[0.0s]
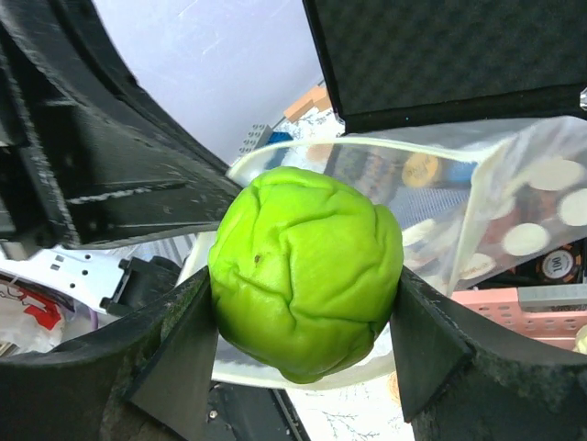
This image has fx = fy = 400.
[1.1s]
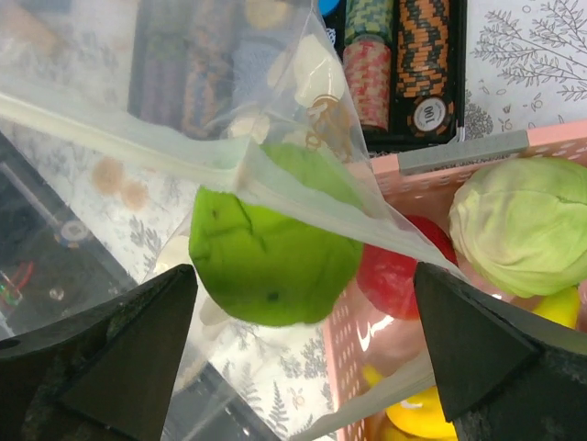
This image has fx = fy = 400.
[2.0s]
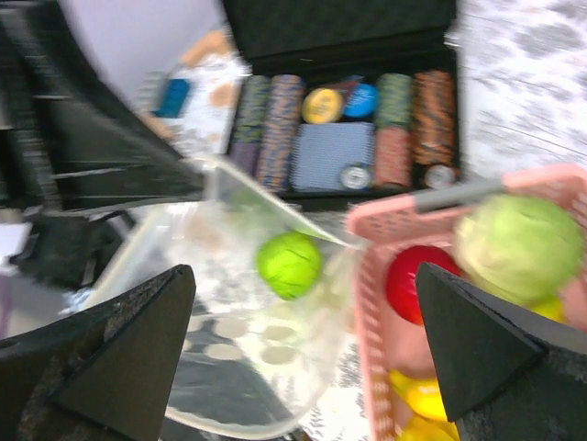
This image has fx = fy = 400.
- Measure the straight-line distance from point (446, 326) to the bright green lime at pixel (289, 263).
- 0.258 m.
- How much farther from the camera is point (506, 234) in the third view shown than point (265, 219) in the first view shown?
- 0.193 m.
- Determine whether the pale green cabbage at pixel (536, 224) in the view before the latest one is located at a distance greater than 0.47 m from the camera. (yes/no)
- No.
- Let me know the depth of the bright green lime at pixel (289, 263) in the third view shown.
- 0.369 m.
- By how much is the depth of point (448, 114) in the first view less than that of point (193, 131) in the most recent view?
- 0.155 m.
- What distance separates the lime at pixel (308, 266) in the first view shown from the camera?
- 0.108 m.
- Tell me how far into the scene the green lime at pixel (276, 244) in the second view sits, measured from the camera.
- 0.128 m.
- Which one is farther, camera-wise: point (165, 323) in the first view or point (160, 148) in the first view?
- Point (160, 148) in the first view.
